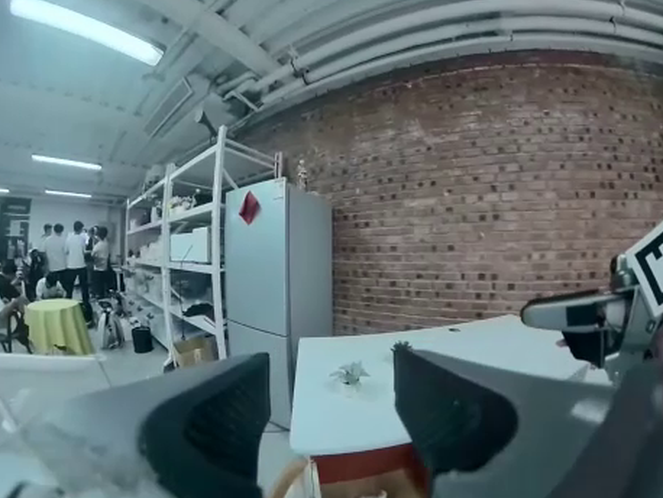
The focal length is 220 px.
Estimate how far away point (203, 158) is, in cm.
143.9
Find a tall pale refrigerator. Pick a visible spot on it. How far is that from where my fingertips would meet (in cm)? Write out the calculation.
Where the fingertips would meet: at (338, 340), depth ≈ 11.0 cm
Tall pale refrigerator: at (280, 255), depth ≈ 107.8 cm
Forward = object depth - fingertip depth = 107.8 - 11.0 = 96.8 cm
Right of the fingertips ≈ -22.3 cm
Down from the fingertips ≈ 2.3 cm
Straight-line distance = √(forward² + right² + down²) = √(96.8² + (-22.3)² + 2.3²) = 99.4 cm
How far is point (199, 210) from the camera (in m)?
1.40
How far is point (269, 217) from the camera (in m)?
1.11
